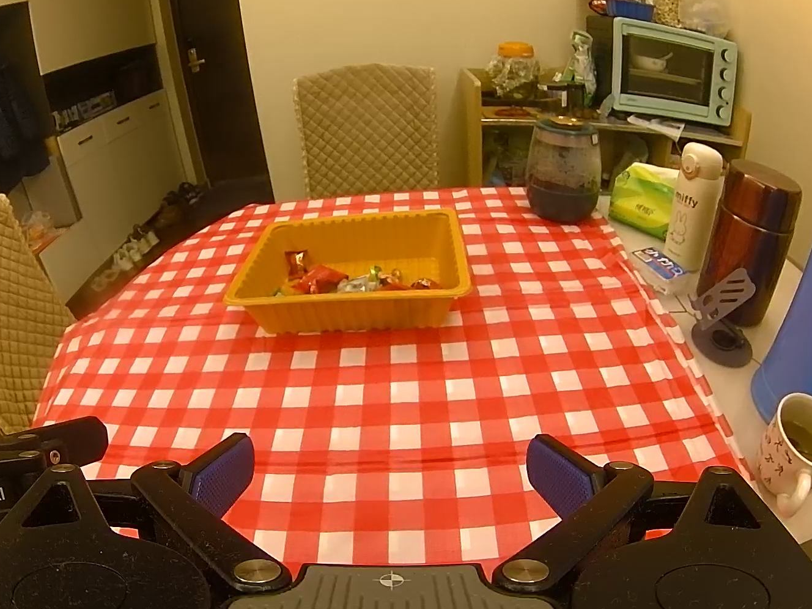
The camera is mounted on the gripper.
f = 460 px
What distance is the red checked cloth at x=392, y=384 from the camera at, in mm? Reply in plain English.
In camera coordinates, the red checked cloth at x=392, y=384 has a depth of 468 mm.
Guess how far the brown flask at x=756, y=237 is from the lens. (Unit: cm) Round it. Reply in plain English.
The brown flask at x=756, y=237 appears at a camera distance of 42 cm.
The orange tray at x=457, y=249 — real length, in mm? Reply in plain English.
Measured end to end, the orange tray at x=457, y=249 is approximately 281 mm.
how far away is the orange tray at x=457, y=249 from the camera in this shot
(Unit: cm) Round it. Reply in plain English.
The z-distance from the camera to the orange tray at x=457, y=249 is 54 cm.
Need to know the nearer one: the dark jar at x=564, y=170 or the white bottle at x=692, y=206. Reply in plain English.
Comparing the dark jar at x=564, y=170 and the white bottle at x=692, y=206, the smaller distance from the camera belongs to the white bottle.
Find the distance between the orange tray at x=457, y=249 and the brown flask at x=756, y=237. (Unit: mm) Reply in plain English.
Straight-line distance, the orange tray at x=457, y=249 to the brown flask at x=756, y=237: 386 mm.
